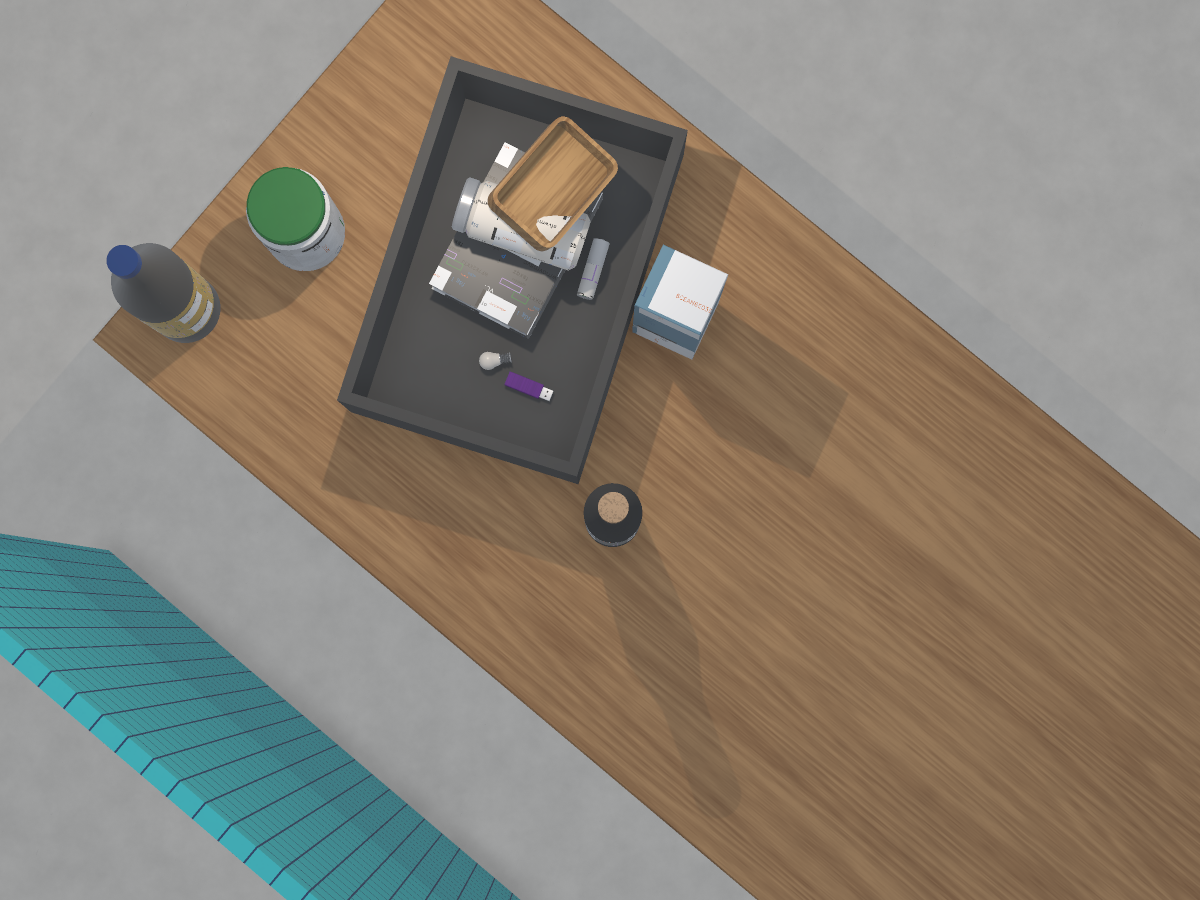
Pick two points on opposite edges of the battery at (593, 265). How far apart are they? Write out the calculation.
Physical span ≈ 6.8 cm
Edges: (584, 298), (602, 239)
Span in the image = √((602 − 584)² + (298 − 239)²) = 62 px
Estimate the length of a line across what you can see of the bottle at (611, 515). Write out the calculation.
Physical span ≈ 5.7 cm
Edges: (584, 515), (641, 515)
Span in the image = 641 − 584 = 57 px
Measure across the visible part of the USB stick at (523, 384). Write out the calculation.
Physical span ≈ 5.0 cm
Edges: (507, 378), (550, 395)
Span in the image = √((550 − 507)² + (395 − 378)²) = 46 px
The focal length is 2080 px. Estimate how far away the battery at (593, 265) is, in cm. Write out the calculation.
Depth = focal length × physical span / span in the image = 2080 × 6.8 / 62 = 228.1 cm
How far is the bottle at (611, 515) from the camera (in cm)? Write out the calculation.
Depth = focal length × physical span / span in the image = 2080 × 5.7 / 57 = 208.0 cm
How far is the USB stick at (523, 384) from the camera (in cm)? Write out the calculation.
Depth = focal length × physical span / span in the image = 2080 × 5.0 / 46 = 226.1 cm
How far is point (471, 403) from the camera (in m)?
2.264
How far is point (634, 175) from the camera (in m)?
2.285
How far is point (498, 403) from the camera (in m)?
2.264
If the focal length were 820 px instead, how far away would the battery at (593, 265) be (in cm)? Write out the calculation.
Depth = focal length × physical span / span in the image = 820 × 6.8 / 62 = 89.9 cm
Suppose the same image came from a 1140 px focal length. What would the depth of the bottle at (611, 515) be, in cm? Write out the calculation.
Depth = focal length × physical span / span in the image = 1140 × 5.7 / 57 = 114.0 cm
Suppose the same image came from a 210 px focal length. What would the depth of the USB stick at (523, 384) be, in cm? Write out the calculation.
Depth = focal length × physical span / span in the image = 210 × 5.0 / 46 = 22.8 cm
